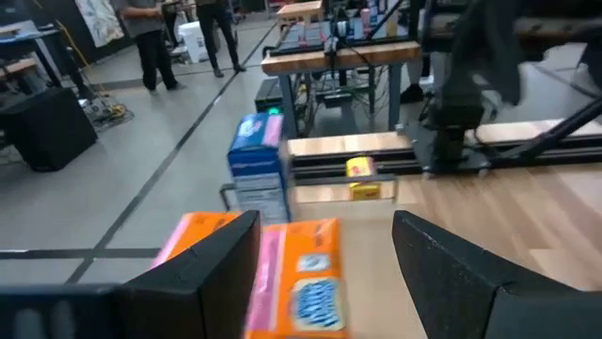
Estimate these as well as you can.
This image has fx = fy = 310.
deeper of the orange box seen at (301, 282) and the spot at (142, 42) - The spot at (142, 42).
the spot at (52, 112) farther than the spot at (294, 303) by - 8.4 feet.
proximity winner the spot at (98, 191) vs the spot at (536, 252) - The spot at (536, 252).
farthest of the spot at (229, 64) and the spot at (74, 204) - The spot at (229, 64).
